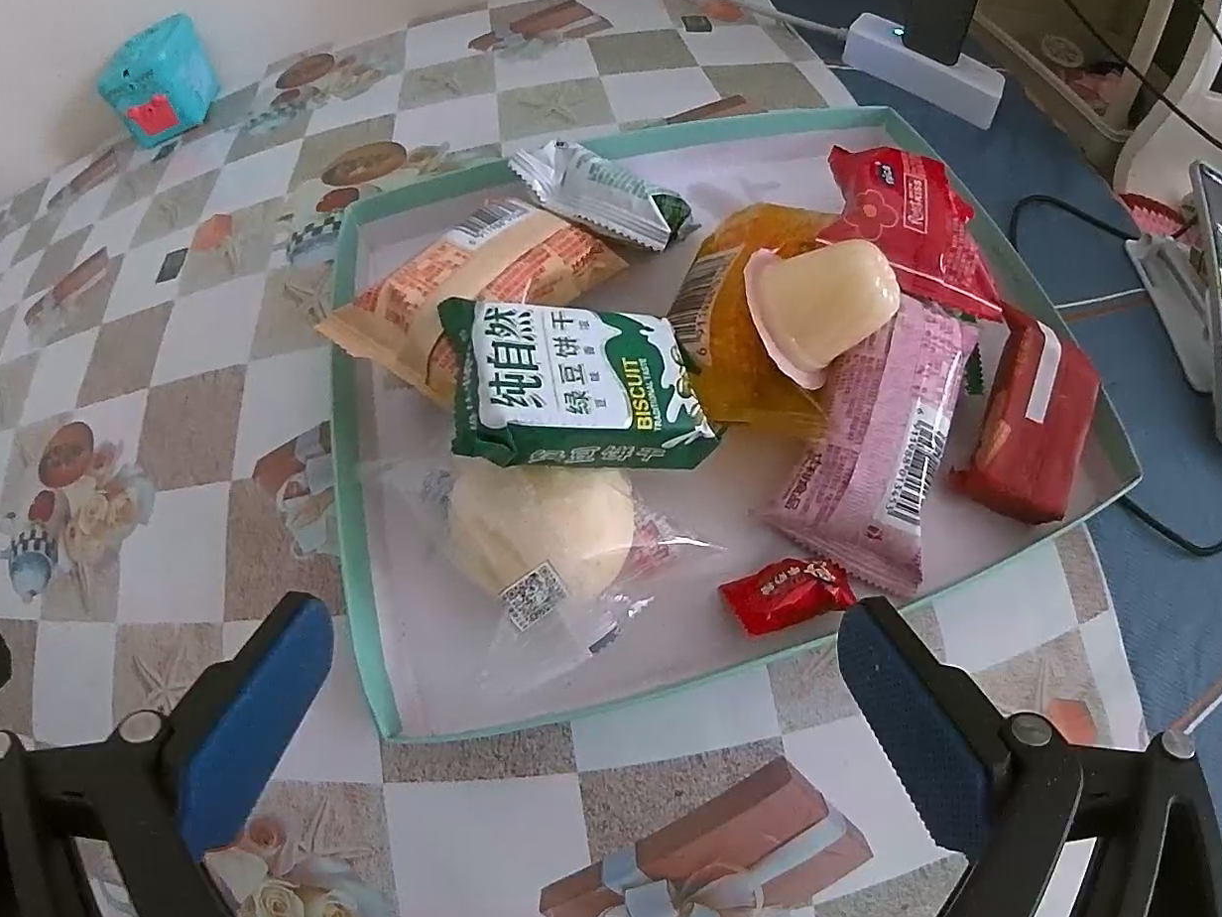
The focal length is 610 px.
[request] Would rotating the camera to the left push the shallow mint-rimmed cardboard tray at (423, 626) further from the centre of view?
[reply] No.
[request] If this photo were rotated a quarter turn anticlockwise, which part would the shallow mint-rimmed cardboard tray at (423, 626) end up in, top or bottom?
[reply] Bottom.
